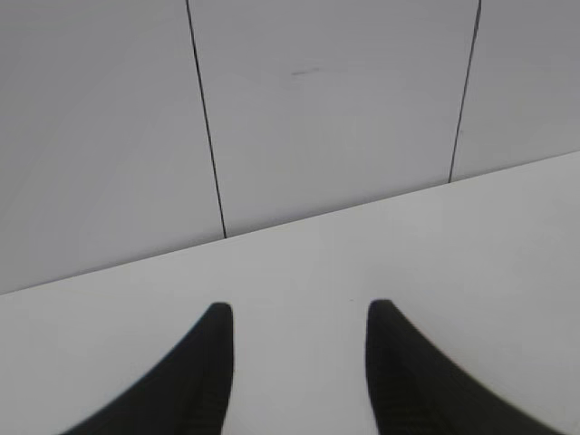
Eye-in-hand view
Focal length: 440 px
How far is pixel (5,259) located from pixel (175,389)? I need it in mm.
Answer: Looks like 625 mm.
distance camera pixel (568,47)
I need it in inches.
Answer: I'd say 27.1 in.
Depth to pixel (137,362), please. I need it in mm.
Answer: 510 mm or so.
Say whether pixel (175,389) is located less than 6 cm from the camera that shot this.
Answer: no
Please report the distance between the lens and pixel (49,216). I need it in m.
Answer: Close to 0.582 m.
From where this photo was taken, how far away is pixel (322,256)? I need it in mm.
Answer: I'd estimate 639 mm.
